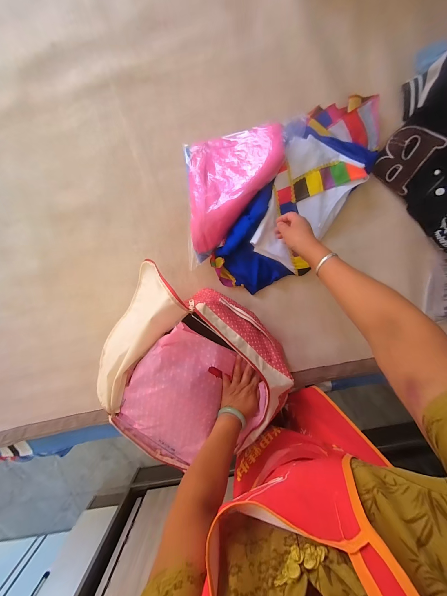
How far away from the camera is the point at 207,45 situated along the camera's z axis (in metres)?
0.563

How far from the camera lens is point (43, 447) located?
2.747ft

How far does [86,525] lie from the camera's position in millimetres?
1247

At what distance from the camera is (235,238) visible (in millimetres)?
566

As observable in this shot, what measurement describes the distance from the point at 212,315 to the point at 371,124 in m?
0.584

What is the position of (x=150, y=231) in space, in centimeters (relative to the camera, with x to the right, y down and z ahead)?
(-20.2, -18.6, 63.8)

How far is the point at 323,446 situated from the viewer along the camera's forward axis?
20.28 inches

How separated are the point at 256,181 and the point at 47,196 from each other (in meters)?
0.553

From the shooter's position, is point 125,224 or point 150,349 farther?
point 125,224

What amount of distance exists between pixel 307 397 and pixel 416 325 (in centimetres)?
44.2

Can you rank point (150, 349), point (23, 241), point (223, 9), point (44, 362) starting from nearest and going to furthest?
point (150, 349) < point (223, 9) < point (23, 241) < point (44, 362)

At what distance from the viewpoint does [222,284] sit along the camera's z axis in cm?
64.2

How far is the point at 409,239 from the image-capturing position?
1.922 ft

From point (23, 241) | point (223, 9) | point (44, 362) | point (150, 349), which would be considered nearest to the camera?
point (150, 349)

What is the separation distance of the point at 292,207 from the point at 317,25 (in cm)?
41.0

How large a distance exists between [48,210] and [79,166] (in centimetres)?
14.8

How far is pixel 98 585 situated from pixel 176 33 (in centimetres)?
190.1

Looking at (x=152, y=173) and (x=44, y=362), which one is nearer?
(x=152, y=173)

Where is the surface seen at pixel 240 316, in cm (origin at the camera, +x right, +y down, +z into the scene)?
(4.0, 4.4, 53.6)

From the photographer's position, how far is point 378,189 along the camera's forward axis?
571 mm

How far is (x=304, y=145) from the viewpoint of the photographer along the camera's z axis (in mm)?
527

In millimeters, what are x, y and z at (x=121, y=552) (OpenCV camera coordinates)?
(-457, 1140, 1025)
